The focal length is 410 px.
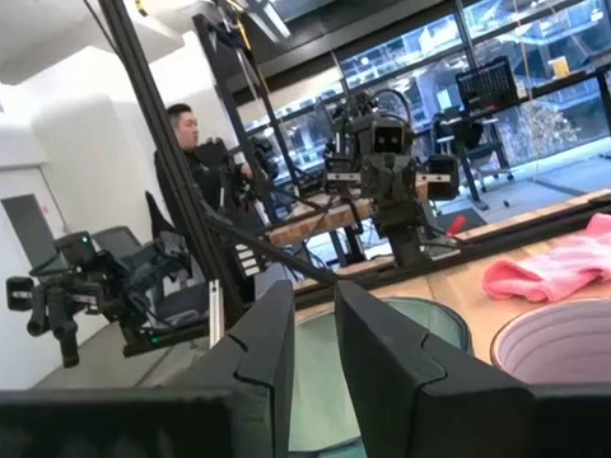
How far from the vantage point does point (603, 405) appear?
3.7cm

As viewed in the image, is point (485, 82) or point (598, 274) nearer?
point (598, 274)

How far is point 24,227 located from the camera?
3.945 metres

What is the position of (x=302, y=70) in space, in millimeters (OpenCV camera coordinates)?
(-42, -1790, 4678)

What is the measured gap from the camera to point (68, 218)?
4.415 m

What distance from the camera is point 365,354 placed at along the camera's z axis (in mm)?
84

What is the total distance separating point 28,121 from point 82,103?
2.242 feet

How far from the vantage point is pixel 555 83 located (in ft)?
13.611

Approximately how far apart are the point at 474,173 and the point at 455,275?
4.275 meters

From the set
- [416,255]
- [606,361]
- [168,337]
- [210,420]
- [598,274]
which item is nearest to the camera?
[210,420]

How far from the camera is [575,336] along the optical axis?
228mm

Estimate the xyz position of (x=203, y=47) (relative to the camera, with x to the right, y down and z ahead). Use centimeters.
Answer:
(-54.4, -96.0, 215.9)

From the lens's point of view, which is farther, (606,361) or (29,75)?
(29,75)

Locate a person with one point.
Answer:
[192, 160]

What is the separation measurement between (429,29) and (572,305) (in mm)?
4803

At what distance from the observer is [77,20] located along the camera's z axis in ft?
12.426

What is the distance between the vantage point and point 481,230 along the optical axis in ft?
2.884

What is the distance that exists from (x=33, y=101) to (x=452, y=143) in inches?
179.29
